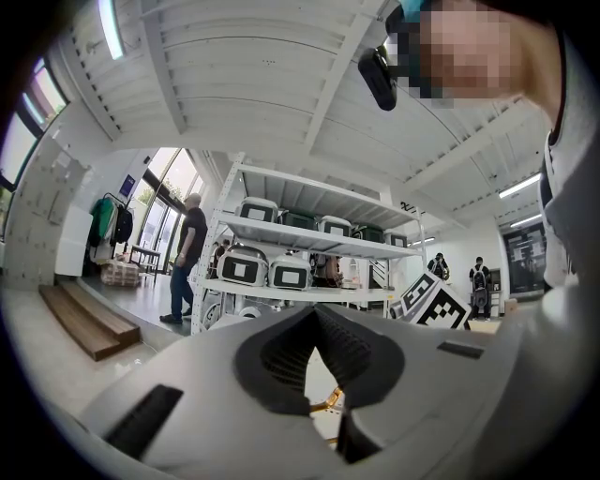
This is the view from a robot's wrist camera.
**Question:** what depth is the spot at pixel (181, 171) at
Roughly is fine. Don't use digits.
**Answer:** Three hundred twenty-five centimetres

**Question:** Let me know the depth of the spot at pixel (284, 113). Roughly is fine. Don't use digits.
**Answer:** One hundred thirty-three centimetres

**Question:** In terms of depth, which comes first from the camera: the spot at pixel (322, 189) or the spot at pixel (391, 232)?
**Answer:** The spot at pixel (322, 189)

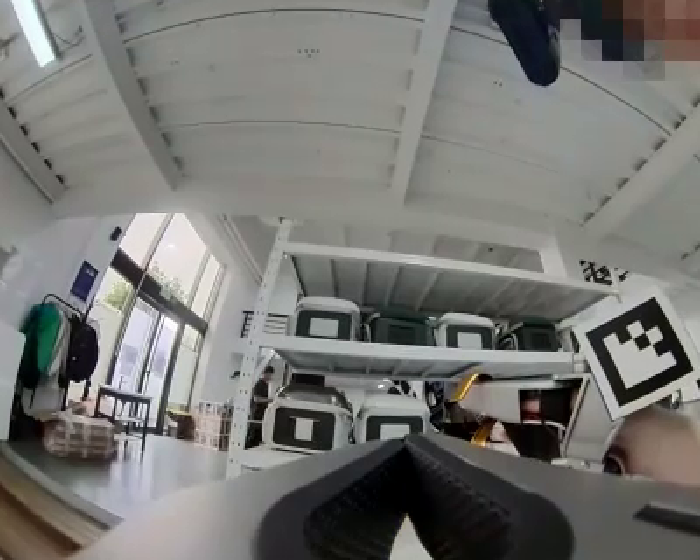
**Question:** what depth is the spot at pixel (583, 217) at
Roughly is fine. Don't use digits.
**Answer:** One hundred eighty-nine centimetres

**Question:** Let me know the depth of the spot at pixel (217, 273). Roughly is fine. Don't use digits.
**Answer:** Five hundred eighty-four centimetres

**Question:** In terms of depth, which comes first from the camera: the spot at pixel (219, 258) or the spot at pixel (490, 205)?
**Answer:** The spot at pixel (490, 205)

